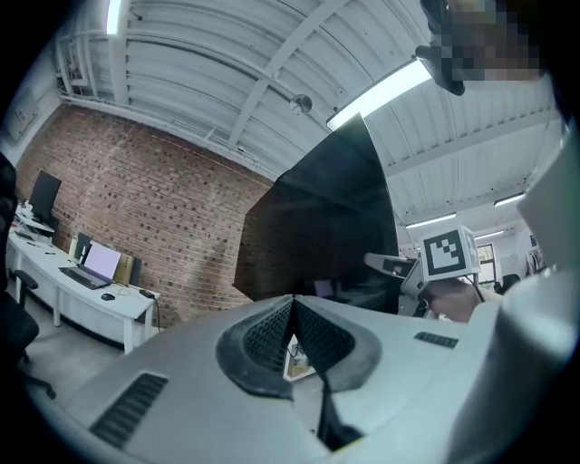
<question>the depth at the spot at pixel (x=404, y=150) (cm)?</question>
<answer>Close to 141.2 cm.</answer>
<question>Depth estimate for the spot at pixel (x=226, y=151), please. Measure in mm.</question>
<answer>It's about 1527 mm away.</answer>
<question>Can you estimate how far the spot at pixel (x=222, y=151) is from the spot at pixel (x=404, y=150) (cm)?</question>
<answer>Estimated: 249.5 cm.</answer>
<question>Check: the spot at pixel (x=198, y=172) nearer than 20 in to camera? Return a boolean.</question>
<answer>false</answer>
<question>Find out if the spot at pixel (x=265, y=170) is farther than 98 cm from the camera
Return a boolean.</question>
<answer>true</answer>
